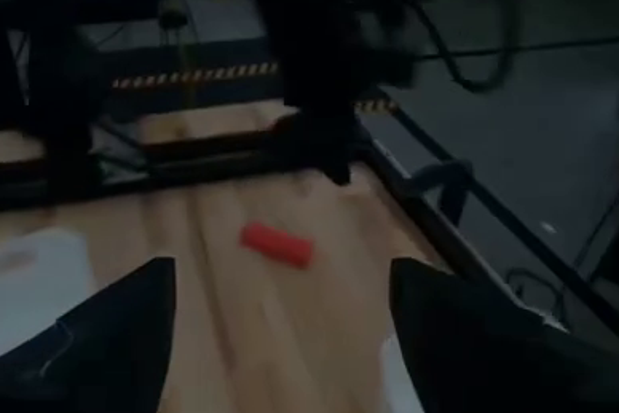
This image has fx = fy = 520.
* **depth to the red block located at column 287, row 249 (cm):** 53.1
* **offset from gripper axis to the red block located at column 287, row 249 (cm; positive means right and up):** (4.0, -18.7)
